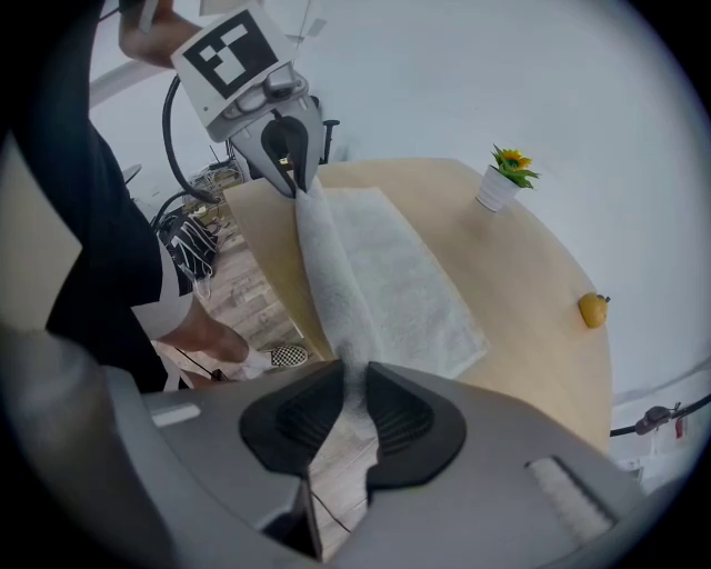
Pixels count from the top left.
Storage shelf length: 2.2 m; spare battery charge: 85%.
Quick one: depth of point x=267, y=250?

17.3 cm.

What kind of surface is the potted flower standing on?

It is standing on a light wood-coloured tabletop with a curved edge.

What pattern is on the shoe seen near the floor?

A black and white checkered pattern

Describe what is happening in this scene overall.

Two grippers are holding a white towel along one edge at a light wooden table, as if folding it. A small potted sunflower and a yellow-orange fruit-like object sit near the far edge of the table. A person in dark clothing stands to the left, with cables and a bag on the floor behind.

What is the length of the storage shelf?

2.2 m

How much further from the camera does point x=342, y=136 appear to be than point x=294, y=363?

48.1 cm.

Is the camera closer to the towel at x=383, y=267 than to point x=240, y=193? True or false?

True.

